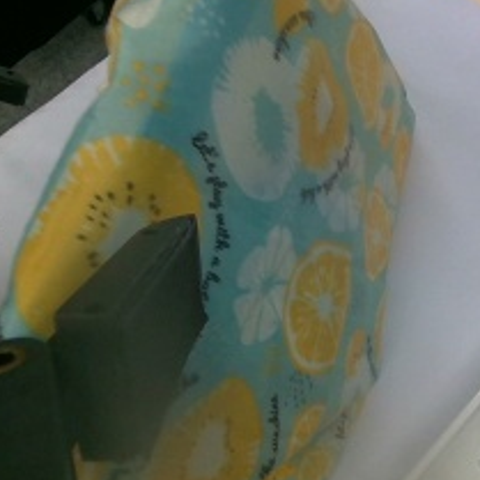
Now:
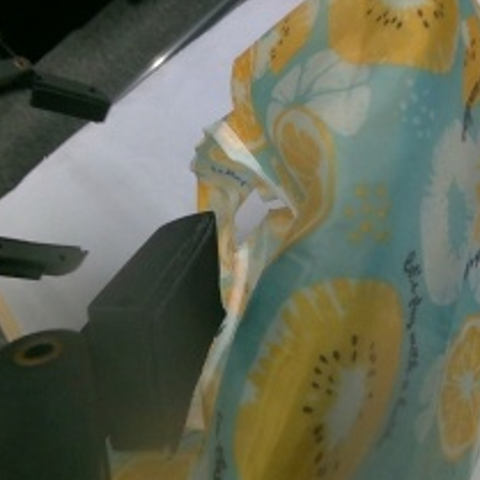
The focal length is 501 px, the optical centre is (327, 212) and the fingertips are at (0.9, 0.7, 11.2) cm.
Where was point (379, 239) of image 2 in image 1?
[156, 107]
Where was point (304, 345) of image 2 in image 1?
[83, 186]
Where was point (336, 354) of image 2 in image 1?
[111, 195]
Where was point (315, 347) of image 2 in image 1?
[92, 188]
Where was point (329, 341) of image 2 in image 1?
[105, 183]
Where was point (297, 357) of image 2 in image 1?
[75, 196]
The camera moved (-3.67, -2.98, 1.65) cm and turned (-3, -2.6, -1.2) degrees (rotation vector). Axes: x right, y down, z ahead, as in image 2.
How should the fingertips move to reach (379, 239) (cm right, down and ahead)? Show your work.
Match in image 1: (156, 107)
Lens distortion: small
Without the rotation = (156, 107) rotated by (3, 2.6, 1.2) degrees = (182, 78)
Shift in x = 182 - 379 = -197 px
Pixels from centre = 182 - 327 = -145 px
Depth = (focal length × move right - pixels from centre × move ahead) / shift = (501 × (-3.67) - (-145) × 1.65) / (-197) = (-1838.67 - (-239.25)) / (-197) = -1599.42 / (-197) = 8.1 cm
Right of the camera = (x - centre x) × depth / focal length = (379 - 327) × 8.1 / 501 = 0.8 cm
Down from the camera = (y - centre y) × depth / focal length = (239 - 212) × 8.1 / 501 = 0.4 cm
Offset = (right, down, depth) - fingertips = (0.8, 0.4, 8.1) - (0.9, 0.7, 11.2) = (-0.1, -0.3, -3.1) cm
Is that point where the fingertips would close? maybe
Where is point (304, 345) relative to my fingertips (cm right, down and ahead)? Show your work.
Match in image 1: (83, 186)
Lens distortion: small
Without the rotation = (83, 186) rotated by (3, 2.6, 1.2) degrees = (110, 156)
Shift in x = 110 - 304 = -194 px
Pixels from centre = 110 - 327 = -217 px
Depth = (focal length × move right - pixels from centre × move ahead) / shift = (501 × (-3.67) - (-217) × 1.65) / (-194) = (-1838.67 - (-358.05)) / (-194) = -1480.62 / (-194) = 7.6 cm
Right of the camera = (x - centre x) × depth / focal length = (304 - 327) × 7.6 / 501 = -0.3 cm
Down from the camera = (y - centre y) × depth / focal length = (345 - 212) × 7.6 / 501 = 2.0 cm
Offset = (right, down, depth) - fingertips = (-0.3, 2.0, 7.6) - (0.9, 0.7, 11.2) = (-1.2, 1.3, -3.6) cm
Is that point where the fingertips would close? maybe
